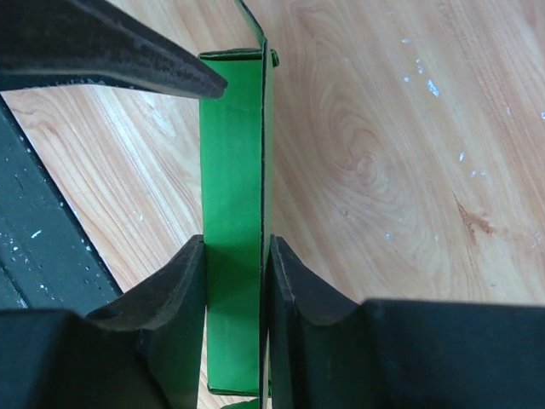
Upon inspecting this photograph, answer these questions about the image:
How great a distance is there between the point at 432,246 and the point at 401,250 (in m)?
0.016

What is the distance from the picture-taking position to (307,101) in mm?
193

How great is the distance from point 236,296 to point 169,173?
0.336 ft

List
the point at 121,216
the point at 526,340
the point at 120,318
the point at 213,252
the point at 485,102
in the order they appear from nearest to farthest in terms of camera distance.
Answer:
the point at 526,340 < the point at 120,318 < the point at 213,252 < the point at 485,102 < the point at 121,216

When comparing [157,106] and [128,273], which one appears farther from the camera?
[128,273]

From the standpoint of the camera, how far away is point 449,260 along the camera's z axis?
208mm

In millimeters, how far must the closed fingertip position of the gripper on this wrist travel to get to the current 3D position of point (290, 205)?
67

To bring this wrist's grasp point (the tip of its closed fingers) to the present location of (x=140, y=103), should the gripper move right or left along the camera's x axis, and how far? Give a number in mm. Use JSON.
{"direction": "left", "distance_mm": 53}

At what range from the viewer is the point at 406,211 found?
20.3 centimetres

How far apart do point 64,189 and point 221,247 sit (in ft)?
0.462

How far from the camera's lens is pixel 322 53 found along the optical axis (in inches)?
7.36

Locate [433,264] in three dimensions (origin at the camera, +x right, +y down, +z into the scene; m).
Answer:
(0.087, 0.033, 0.209)

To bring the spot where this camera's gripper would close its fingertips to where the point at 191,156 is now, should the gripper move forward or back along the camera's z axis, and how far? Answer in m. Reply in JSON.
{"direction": "forward", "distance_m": 0.055}

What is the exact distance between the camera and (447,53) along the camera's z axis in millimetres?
184

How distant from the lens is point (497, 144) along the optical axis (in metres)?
0.192

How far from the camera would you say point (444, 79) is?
187 mm

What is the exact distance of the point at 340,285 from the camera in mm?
215

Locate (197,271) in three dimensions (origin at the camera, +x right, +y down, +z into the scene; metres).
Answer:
(-0.023, 0.020, 0.110)

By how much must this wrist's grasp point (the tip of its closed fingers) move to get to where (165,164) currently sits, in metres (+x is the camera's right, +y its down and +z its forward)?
(-0.041, -0.040, 0.057)

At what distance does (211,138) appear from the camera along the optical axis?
118 millimetres

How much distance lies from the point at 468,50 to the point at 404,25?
0.033 m

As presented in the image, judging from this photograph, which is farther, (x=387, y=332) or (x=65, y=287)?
(x=65, y=287)

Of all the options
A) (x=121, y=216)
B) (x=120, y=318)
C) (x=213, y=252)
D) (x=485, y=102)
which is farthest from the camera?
(x=121, y=216)

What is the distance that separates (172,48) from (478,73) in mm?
171

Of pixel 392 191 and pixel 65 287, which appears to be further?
pixel 65 287

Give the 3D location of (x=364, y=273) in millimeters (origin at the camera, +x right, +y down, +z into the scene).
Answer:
(51, 39, 212)

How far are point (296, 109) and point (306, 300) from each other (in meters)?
0.131
